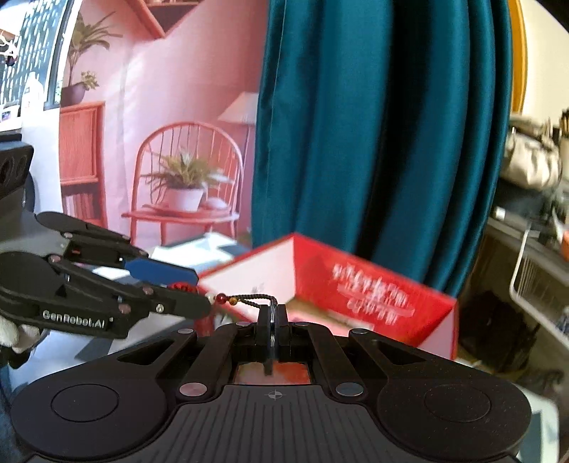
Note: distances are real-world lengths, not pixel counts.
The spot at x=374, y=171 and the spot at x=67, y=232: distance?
42.7 cm.
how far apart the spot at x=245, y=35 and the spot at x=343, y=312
95.3 cm.
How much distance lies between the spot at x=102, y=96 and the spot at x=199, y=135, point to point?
40.8 cm.
